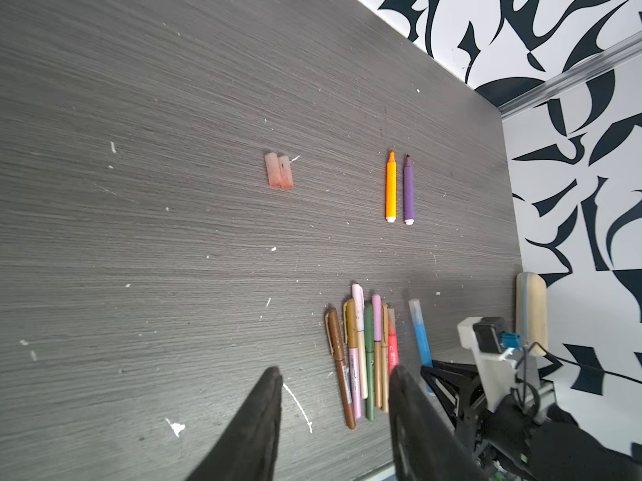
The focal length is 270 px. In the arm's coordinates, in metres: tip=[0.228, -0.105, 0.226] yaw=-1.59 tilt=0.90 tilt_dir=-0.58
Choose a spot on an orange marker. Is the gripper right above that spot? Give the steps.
Orange marker: at (392, 157)
Where the gripper would land: (208, 334)
Offset right in the picture ≈ 0.263 m
Offset up in the picture ≈ 0.254 m
Picture right, in the arm's axes = (cos(yaw), sin(yaw)) = (cos(-1.59), sin(-1.59)) = (-0.019, -1.000)
Picture up, in the arm's axes = (-sin(yaw), cos(yaw)) = (1.000, -0.019)
Move = offset right · picture right + offset up · picture up = 0.263 · (-0.019, -1.000) + 0.254 · (1.000, -0.019) = (0.249, -0.268) m
Target = tip + move = (0.228, -0.105) + (0.249, -0.268) = (0.477, -0.373) m
Length of the move = √(0.249² + (-0.268)²) = 0.366 m
Lined up (within 0.02 m)? 0.366 ≥ 0.02, so no
